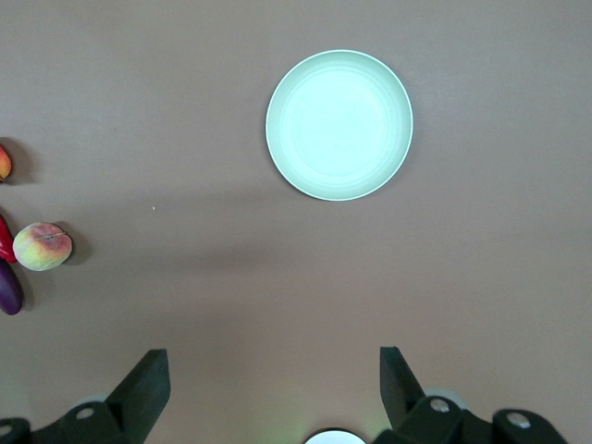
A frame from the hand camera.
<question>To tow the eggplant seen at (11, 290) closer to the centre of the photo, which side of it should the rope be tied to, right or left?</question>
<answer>right</answer>
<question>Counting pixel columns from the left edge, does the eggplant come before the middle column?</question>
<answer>yes</answer>
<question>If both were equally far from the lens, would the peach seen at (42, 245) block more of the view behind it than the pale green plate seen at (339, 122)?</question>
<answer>no</answer>
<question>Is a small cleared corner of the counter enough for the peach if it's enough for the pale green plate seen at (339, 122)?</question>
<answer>yes</answer>
